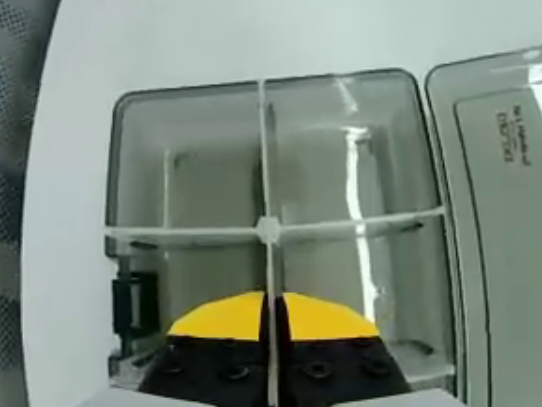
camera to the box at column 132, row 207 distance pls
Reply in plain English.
0.149 m from the camera.
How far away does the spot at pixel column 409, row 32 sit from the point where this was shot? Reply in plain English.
Maybe 0.185 m.
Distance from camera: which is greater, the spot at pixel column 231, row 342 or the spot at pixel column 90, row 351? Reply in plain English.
It's the spot at pixel column 90, row 351.
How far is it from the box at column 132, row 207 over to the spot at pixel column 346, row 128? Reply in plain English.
roughly 0.099 m
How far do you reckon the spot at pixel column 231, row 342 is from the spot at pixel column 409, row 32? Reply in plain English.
~0.175 m
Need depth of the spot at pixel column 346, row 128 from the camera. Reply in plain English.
Looks like 0.175 m.
